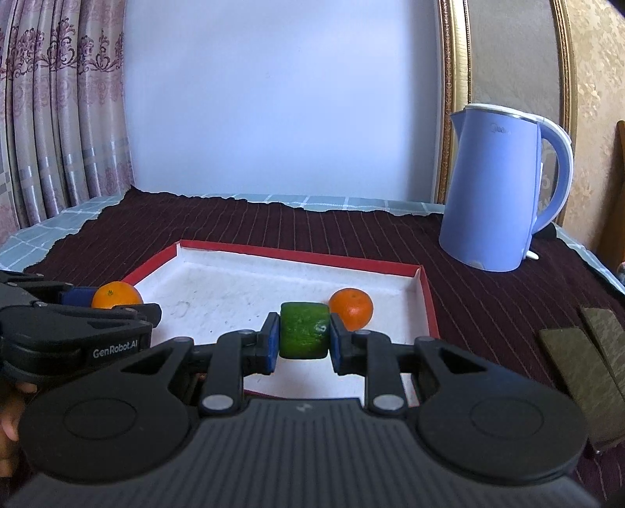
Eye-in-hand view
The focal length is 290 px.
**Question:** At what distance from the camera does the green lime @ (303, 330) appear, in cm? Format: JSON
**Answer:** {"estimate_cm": 12.3}

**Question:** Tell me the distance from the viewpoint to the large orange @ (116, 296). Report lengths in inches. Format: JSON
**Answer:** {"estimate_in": 6.7}

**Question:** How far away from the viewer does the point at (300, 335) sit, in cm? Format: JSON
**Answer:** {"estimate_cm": 12.2}

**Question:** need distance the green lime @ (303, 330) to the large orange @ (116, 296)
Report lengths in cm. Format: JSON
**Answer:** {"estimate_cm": 13.9}

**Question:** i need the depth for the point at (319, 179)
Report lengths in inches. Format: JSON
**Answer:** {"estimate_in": 34.6}

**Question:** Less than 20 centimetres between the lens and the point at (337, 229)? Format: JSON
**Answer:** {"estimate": false}

